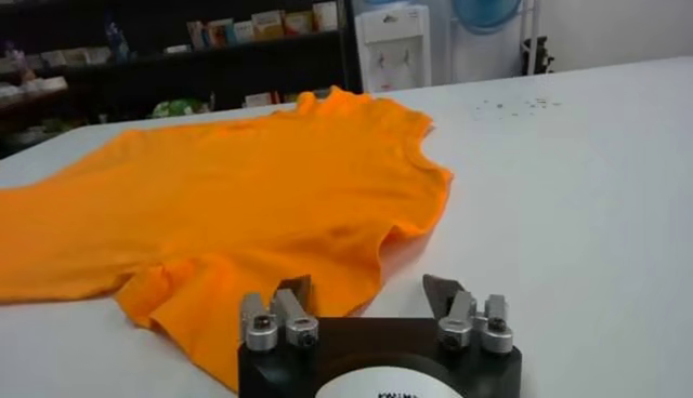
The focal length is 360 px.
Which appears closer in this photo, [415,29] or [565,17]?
[415,29]

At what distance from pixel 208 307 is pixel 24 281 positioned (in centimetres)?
15.6

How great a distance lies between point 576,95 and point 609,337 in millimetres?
375

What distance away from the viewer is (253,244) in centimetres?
26.3

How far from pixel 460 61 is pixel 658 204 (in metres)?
1.735

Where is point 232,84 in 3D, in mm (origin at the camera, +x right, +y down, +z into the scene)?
(-676, -660, 2017)

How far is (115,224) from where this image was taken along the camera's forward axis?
32.6cm

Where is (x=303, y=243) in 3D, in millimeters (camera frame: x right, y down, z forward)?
(-35, 32, 263)

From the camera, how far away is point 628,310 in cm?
17.6

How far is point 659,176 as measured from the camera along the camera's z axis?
268 mm

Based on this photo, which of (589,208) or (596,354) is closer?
(596,354)

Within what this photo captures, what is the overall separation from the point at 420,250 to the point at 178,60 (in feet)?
7.133

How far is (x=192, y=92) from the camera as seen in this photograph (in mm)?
2067

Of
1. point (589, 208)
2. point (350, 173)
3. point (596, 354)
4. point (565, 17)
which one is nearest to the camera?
point (596, 354)

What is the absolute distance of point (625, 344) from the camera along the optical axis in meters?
0.162

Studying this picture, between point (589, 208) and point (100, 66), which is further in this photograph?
point (100, 66)

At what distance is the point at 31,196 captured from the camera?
401 millimetres

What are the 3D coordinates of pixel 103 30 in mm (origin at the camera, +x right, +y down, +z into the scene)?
(-1370, -940, 1946)

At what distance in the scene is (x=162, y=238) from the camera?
0.294 meters

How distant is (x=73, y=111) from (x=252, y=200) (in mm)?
2515

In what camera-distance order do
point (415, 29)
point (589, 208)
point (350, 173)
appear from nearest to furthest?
point (589, 208) < point (350, 173) < point (415, 29)

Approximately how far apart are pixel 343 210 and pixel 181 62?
82.30 inches

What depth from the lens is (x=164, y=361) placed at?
7.49 inches
